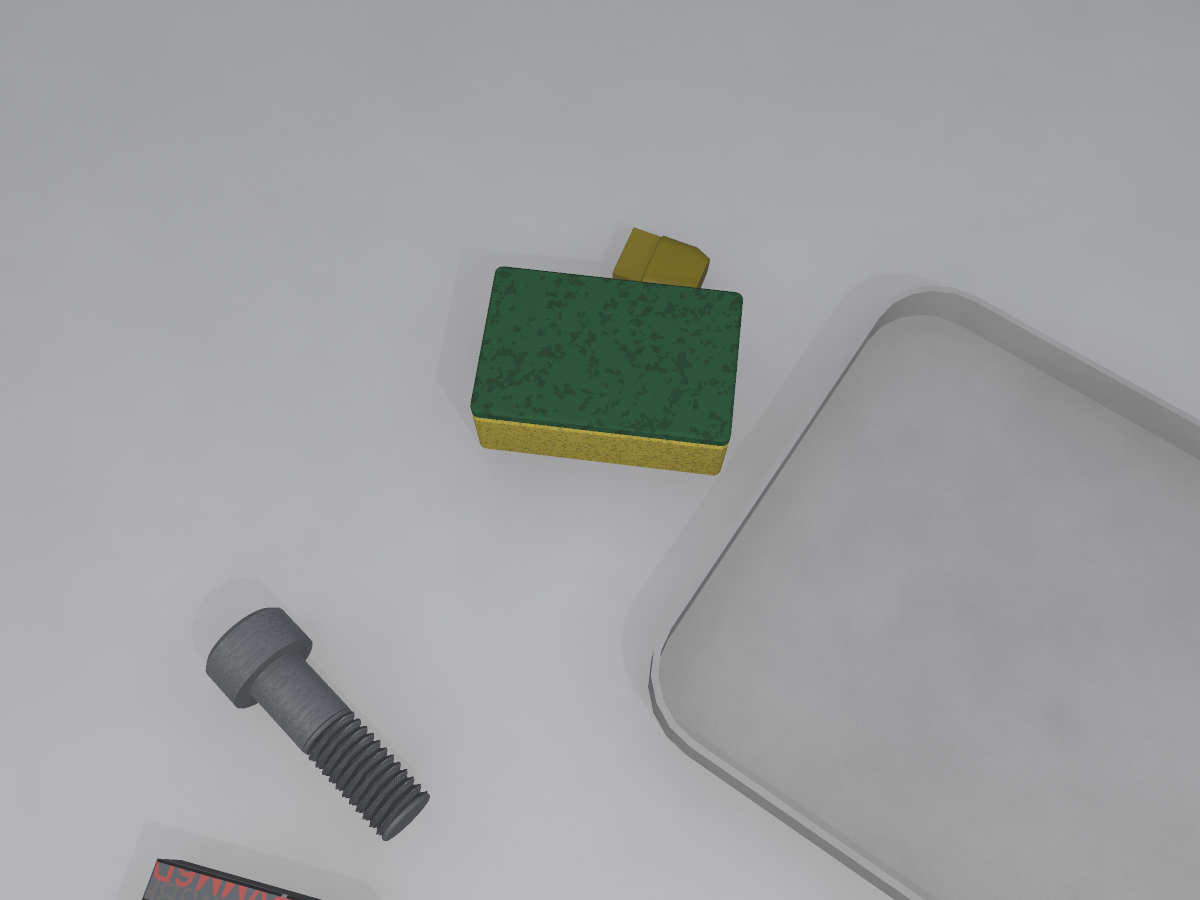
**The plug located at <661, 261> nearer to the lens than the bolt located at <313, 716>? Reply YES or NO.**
NO

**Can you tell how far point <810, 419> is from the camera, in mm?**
386 millimetres

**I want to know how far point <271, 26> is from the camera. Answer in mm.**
477 millimetres

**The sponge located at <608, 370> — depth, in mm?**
377 millimetres

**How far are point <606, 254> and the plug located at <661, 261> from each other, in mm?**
29 millimetres

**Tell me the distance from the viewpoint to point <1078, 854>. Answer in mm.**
350 millimetres

